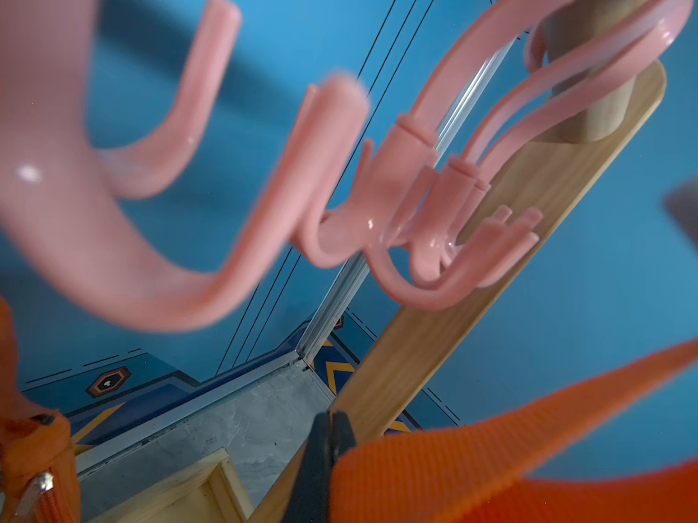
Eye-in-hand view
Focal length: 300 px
In camera coordinates, pixel x=385, y=358 has a depth of 242 millimeters.
From the viewpoint of this photo, pixel x=565, y=351 is 530 millimeters away.
Pixel x=385, y=358 and pixel x=323, y=422 are 161 millimeters apart.
Relative to the camera, pixel x=49, y=460 sits at a depth of 180 millimeters.
The real-world distance between pixel x=156, y=369 and pixel x=49, y=460 is approximately 242 millimeters.
